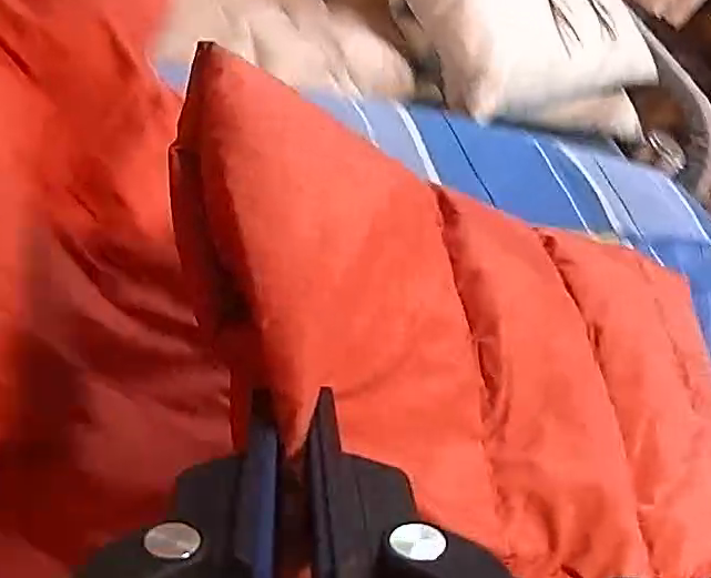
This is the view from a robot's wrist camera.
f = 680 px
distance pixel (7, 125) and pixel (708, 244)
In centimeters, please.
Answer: approx. 55.8 cm
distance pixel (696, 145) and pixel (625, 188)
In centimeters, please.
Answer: approx. 50.3 cm
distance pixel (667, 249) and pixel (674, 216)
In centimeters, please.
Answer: approx. 6.4 cm
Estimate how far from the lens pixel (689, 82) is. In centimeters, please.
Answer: approx. 94.7 cm
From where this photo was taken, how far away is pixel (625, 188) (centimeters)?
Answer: approx. 52.9 cm
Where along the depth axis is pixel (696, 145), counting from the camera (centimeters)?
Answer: approx. 91.9 cm
